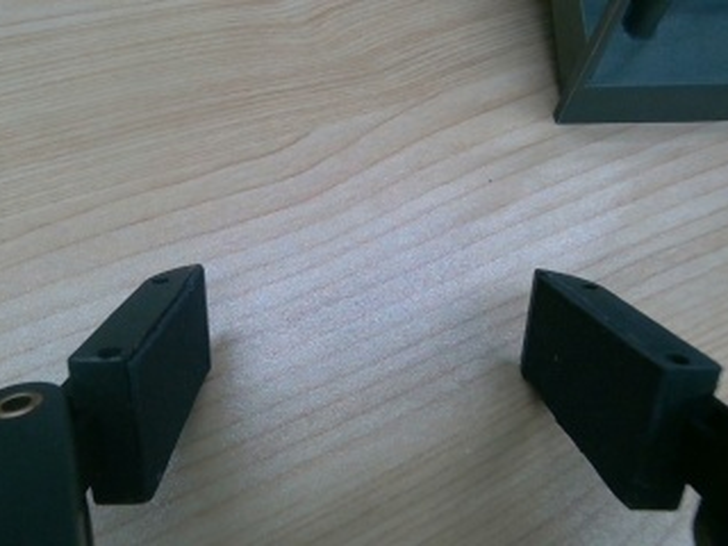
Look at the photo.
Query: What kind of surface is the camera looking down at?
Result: A light wood-grain surface
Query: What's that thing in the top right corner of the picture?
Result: Part of a dark, tray-like object
Query: Let me check the distance from point (55,62) to the point near (674,69).
Result: 18.4 cm.
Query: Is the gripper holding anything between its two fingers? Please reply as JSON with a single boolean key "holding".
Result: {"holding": false}
